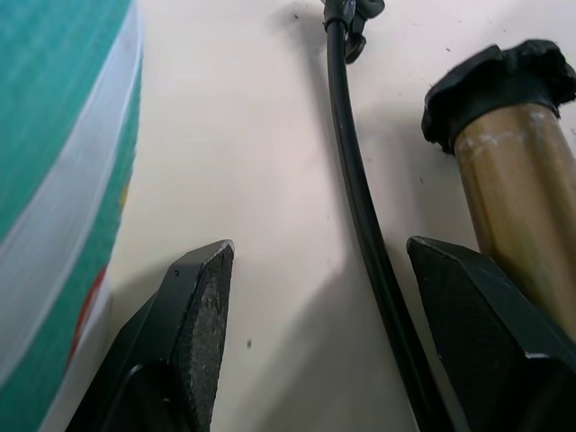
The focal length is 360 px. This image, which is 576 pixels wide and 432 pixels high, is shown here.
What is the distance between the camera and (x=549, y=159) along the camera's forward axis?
0.277 feet

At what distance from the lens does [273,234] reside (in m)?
0.11

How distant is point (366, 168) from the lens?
0.12 m

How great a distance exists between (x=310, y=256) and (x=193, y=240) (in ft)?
0.12

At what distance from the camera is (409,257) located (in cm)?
10.0

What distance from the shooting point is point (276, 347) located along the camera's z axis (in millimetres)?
92

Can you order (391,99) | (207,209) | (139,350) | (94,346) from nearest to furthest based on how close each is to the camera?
(139,350)
(94,346)
(207,209)
(391,99)

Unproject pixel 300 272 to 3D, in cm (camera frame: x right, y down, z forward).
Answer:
(0.3, 1.6, 10.2)

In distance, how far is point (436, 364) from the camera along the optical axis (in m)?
0.09

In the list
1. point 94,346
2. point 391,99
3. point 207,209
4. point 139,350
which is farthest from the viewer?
point 391,99

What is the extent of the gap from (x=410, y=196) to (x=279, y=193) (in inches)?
1.71

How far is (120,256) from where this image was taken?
96 millimetres

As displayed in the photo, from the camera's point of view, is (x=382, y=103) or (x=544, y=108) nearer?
(x=544, y=108)

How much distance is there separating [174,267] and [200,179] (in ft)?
0.15

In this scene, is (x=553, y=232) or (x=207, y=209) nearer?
(x=553, y=232)

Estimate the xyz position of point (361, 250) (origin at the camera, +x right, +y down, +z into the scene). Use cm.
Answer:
(2.2, 1.0, 10.7)

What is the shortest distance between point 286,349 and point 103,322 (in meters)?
0.05

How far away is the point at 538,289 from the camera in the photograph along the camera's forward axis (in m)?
0.08

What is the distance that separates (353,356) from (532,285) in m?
0.04

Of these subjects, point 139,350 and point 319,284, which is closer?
point 139,350

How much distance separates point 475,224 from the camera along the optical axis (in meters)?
0.09

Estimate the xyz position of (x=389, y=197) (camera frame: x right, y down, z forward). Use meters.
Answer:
(0.033, -0.006, 0.116)

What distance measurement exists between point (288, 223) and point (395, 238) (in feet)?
0.11
